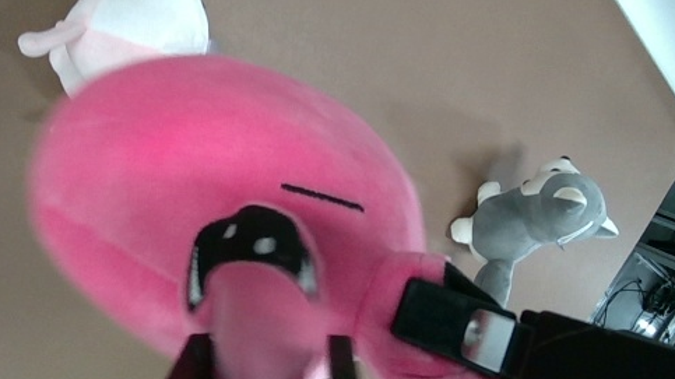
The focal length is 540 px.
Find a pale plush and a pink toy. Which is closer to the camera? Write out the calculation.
Pale plush: at (558, 207), depth ≈ 68.4 cm
Pink toy: at (213, 197), depth ≈ 20.8 cm
Depths: 20.8 < 68.4
Answer: pink toy
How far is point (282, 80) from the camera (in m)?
0.229
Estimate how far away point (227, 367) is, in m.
0.150
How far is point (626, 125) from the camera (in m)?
0.966
